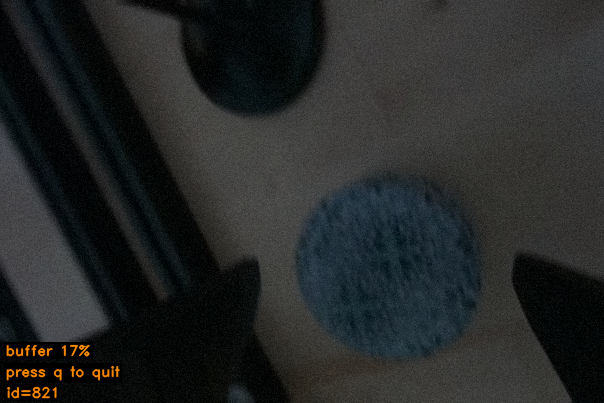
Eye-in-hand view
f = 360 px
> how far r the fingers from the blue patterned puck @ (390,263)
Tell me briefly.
Roughly 14 millimeters.
